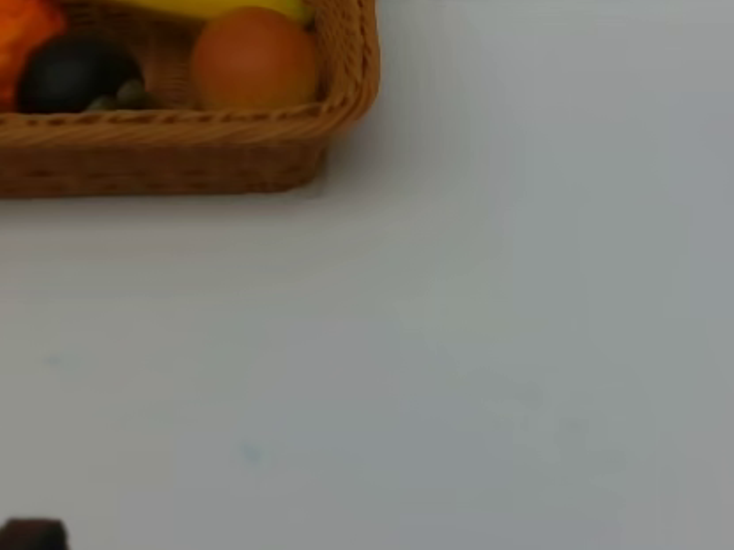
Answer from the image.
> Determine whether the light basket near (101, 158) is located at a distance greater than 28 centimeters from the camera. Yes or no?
yes
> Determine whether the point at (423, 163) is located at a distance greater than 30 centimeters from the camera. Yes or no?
yes
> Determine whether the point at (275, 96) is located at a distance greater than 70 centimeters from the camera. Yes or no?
no
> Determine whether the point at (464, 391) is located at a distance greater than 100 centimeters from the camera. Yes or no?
no
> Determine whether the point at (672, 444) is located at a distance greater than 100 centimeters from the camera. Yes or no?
no
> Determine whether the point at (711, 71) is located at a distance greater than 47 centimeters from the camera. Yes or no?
yes
